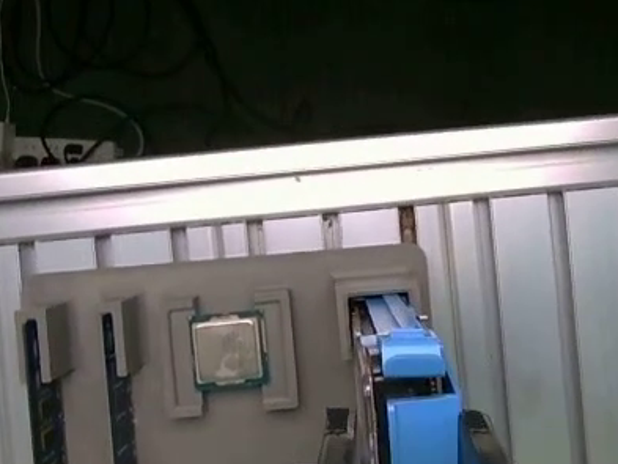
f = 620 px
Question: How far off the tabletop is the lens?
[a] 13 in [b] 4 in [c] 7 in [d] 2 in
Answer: [a] 13 in

